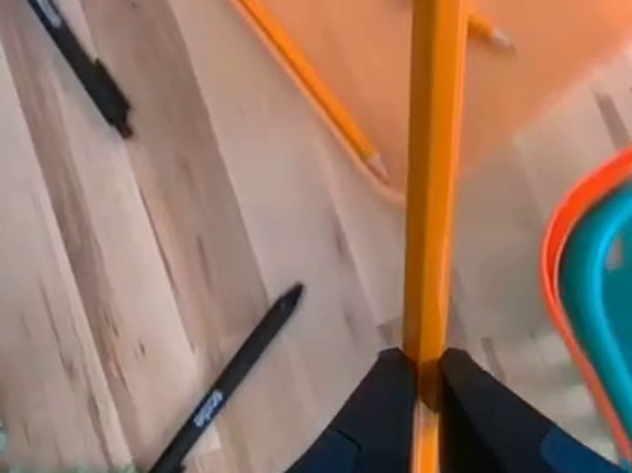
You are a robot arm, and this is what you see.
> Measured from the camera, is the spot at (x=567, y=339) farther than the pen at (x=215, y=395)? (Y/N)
N
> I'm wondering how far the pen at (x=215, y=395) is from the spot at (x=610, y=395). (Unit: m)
0.174m
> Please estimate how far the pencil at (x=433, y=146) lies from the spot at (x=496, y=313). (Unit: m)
0.203m
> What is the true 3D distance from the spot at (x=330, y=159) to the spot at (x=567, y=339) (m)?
0.147m
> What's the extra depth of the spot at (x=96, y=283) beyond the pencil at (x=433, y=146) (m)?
0.212m
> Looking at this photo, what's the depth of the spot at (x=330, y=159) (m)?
0.291m
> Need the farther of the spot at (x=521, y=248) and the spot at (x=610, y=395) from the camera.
the spot at (x=521, y=248)
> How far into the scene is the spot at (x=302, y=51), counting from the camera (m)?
0.296m
